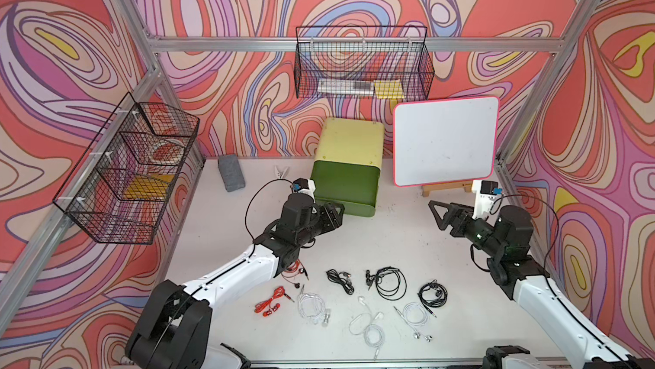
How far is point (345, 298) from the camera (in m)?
0.884
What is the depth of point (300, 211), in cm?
64.6
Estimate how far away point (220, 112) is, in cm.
110.3
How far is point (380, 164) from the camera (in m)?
0.907
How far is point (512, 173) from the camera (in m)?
1.216
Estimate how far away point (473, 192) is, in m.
0.730
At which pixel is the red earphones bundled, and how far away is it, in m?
(279, 291), 0.884 m
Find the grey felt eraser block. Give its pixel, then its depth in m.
(229, 165), 1.166 m
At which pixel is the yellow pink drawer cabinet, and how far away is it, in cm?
(344, 140), 97.3 cm
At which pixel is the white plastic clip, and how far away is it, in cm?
(279, 176), 114.4 cm
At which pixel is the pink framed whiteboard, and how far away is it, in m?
(441, 140), 1.027 m
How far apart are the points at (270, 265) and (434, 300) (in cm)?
51.7
